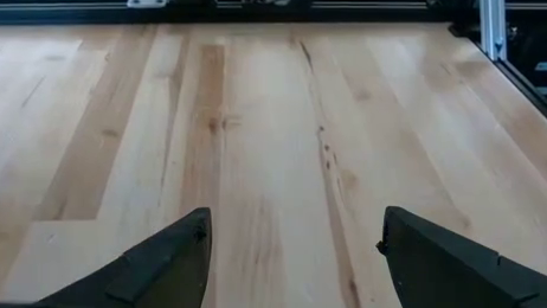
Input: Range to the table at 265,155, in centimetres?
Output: Estimated at 32.4 cm.
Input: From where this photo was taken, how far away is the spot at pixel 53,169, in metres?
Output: It's 0.303 m away.
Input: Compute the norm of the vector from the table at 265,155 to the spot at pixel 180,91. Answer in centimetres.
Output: Somewhere around 12.9 cm.
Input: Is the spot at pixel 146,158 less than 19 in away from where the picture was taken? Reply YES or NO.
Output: YES
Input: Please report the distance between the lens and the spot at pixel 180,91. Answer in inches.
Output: Close to 15.4 in.
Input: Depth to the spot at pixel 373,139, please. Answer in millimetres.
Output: I'd estimate 345 mm.
